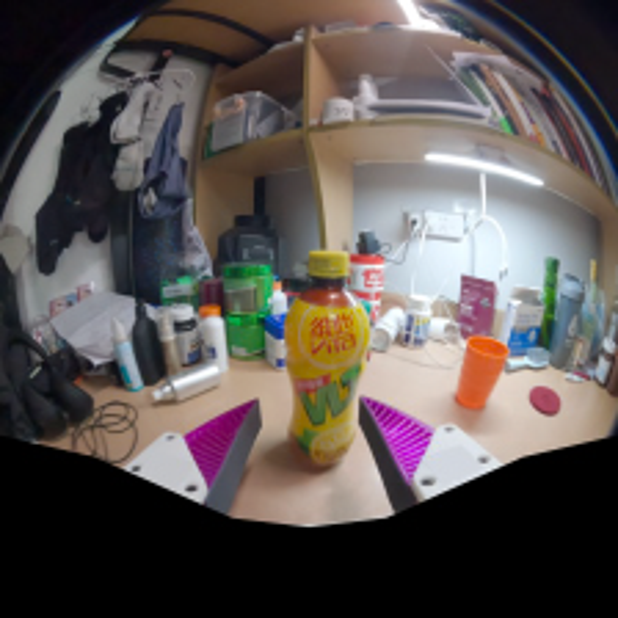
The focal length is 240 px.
Range to the orange cup at pixel [484, 373]?
[A] 145 mm [B] 258 mm [C] 457 mm [D] 82 mm
Answer: [B]
Is distance camera to the yellow drink bottle at pixel [329, 362] smaller than 300 mm?
[A] Yes [B] No
Answer: [A]
Say the depth of the green tin at pixel [244, 307].
[A] 873 mm [B] 414 mm [C] 196 mm [D] 1842 mm
Answer: [B]
Which lies at a shorter distance from the camera: pixel [451, 401] or pixel [144, 437]?
[A] pixel [451, 401] [B] pixel [144, 437]
Answer: [B]
What's the range from the camera to pixel [456, 409]?
[A] 162 mm [B] 288 mm
Answer: [B]
So is pixel [434, 417] further from the camera than 400 mm, would you say?
[A] Yes [B] No
Answer: [B]
